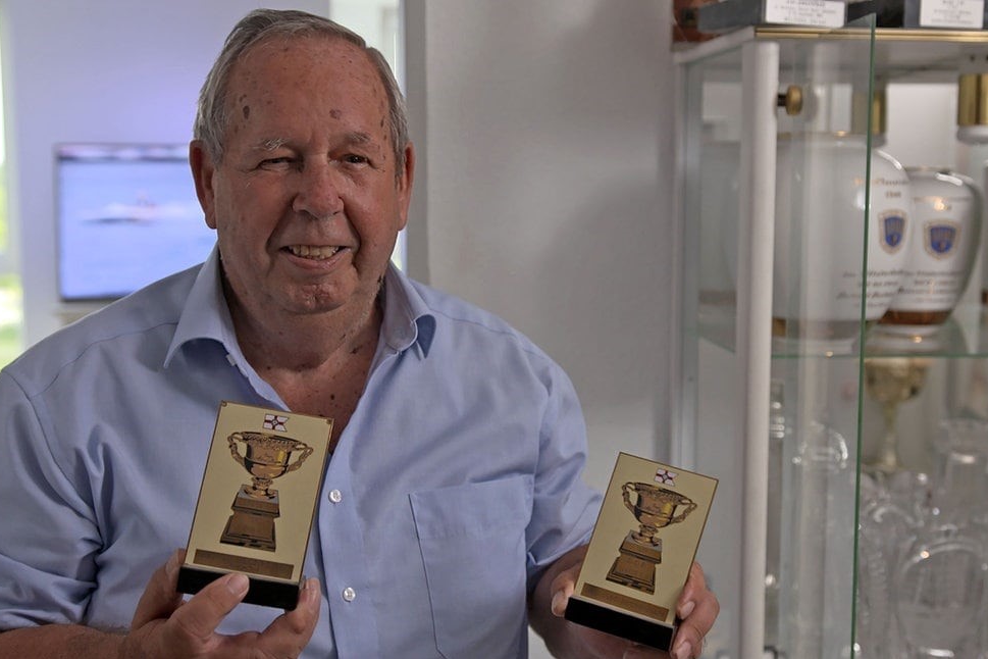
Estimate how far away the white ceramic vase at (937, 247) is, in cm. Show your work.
Opposite edges: (948, 170), (922, 328)
Real span: about 21.4 cm
Span in pixels = sqrt((948 - 922)^2 + (328 - 170)^2) = 160 px
Focal length: about 1170 px
Depth = focal length * real span / span in pixels = 1170 * 21.4 / 160 = 156.5 cm
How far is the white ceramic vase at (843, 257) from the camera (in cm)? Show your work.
Opposite edges: (844, 135), (841, 353)
Real span: about 26.5 cm
Span in pixels = sqrt((844 - 841)^2 + (353 - 135)^2) = 218 px
Depth = focal length * real span / span in pixels = 1170 * 26.5 / 218 = 142.2 cm
